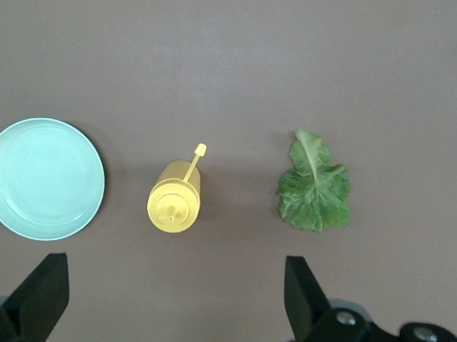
Input: Which edge of the lettuce leaf, left or right as the camera sees it, should a person grab to hold it at the end nearest the gripper?
Output: left
Input: Between the lettuce leaf and the image centre, which has the smaller pixel x-coordinate, the centre or the object?
Output: the centre
